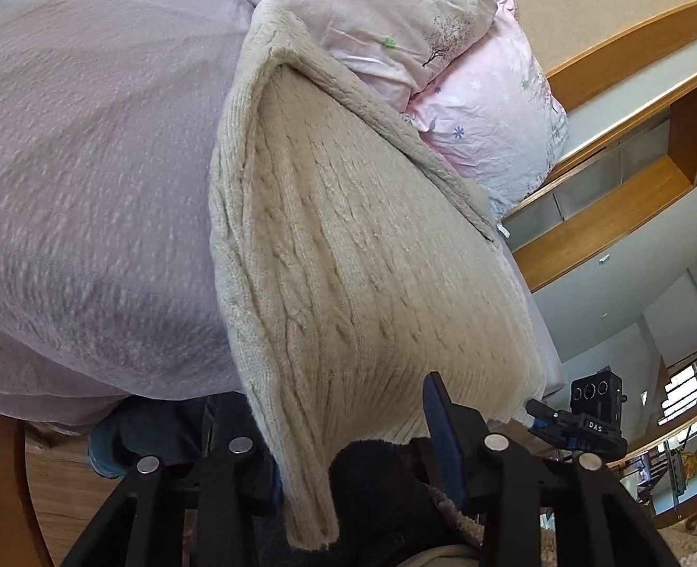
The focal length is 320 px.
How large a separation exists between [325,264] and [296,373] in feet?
0.140

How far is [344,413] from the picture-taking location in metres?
0.103

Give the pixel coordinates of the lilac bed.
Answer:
(73, 180)

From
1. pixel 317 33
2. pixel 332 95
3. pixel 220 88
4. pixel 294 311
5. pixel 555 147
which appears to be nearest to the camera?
pixel 294 311

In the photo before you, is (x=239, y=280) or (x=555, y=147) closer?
(x=239, y=280)

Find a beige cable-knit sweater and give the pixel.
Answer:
[350, 254]

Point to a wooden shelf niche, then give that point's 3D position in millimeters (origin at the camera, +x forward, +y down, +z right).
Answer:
[627, 170], at (1274, -702, 1609)

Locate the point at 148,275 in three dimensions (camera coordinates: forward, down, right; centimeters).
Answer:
(6.8, -0.3, -4.9)

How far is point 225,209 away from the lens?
0.084 m

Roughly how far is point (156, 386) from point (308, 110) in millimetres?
180

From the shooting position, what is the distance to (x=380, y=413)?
4.86 inches

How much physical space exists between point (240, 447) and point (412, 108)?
57.5 centimetres

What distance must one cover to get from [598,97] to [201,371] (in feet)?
3.676

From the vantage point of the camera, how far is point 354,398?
0.107m

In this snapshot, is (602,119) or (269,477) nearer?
(269,477)

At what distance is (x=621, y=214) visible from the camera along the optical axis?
134.1cm

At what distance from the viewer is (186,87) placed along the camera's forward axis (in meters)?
0.111

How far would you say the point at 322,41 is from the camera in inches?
13.92

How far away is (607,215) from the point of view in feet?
4.611

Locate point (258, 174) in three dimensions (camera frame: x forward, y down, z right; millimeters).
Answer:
(105, -38, -32)
